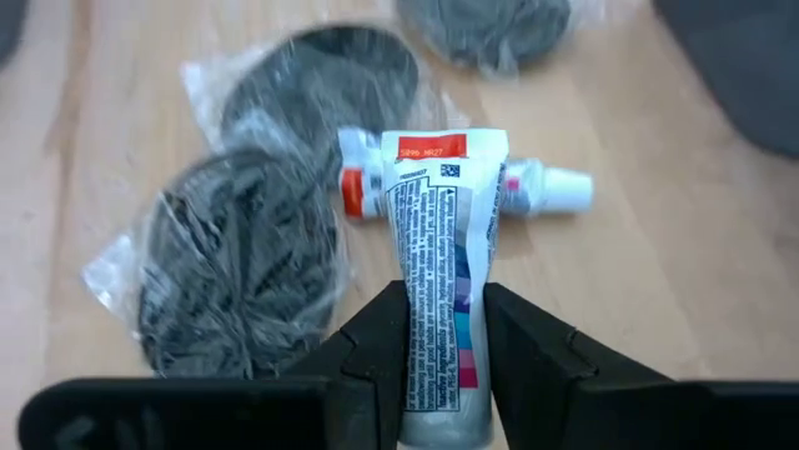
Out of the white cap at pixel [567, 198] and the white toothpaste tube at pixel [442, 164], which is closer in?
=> Looks like the white toothpaste tube.
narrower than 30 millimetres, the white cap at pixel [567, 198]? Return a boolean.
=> true
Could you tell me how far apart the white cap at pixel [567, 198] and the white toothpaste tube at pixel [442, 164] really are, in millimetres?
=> ~73 millimetres
